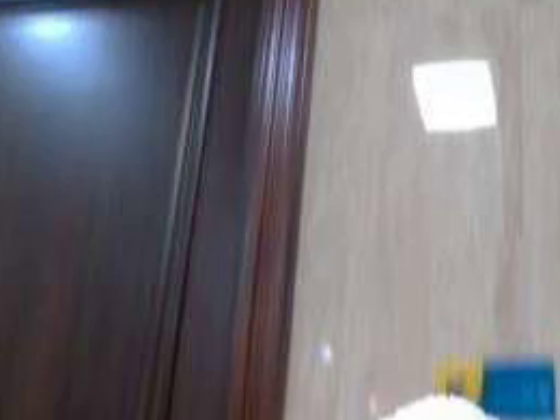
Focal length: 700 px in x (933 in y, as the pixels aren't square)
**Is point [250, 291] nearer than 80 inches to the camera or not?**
Yes.

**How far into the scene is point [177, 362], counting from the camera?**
36.2 inches.

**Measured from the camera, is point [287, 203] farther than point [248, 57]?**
No.

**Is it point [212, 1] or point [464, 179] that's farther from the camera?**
Point [212, 1].

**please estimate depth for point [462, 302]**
28.0 inches.

